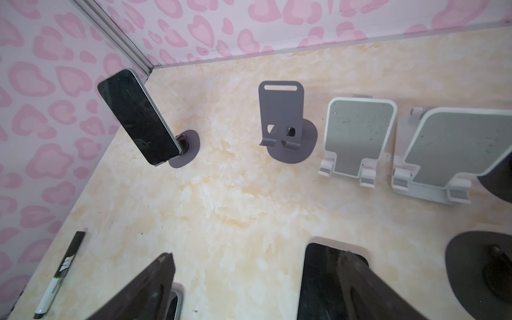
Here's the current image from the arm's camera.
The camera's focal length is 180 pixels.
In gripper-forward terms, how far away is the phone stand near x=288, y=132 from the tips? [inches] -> Approximately 7.2 inches
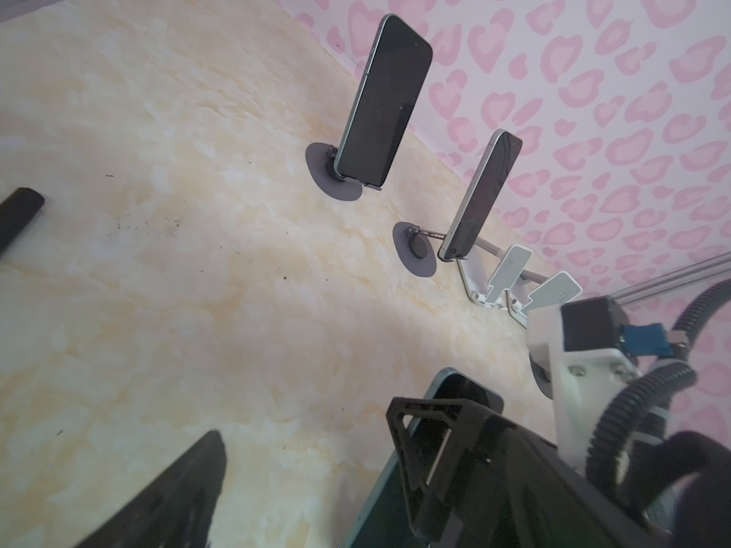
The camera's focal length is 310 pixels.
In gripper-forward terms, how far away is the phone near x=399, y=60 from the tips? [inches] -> Approximately 11.8 inches
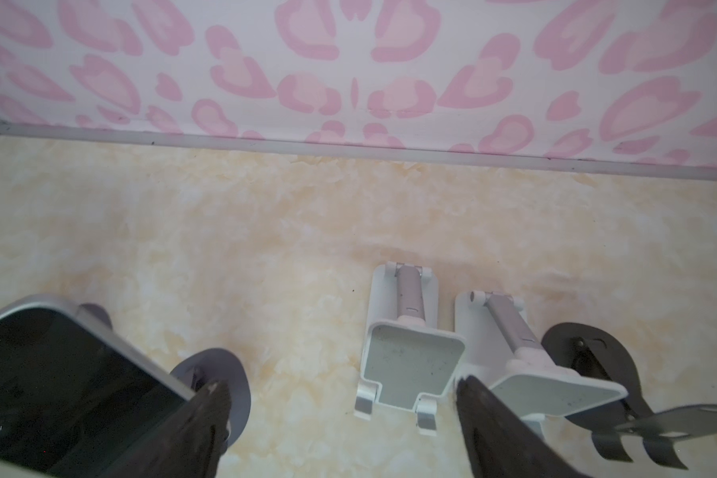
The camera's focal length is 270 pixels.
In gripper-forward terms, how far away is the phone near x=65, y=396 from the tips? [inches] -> Approximately 0.8 inches
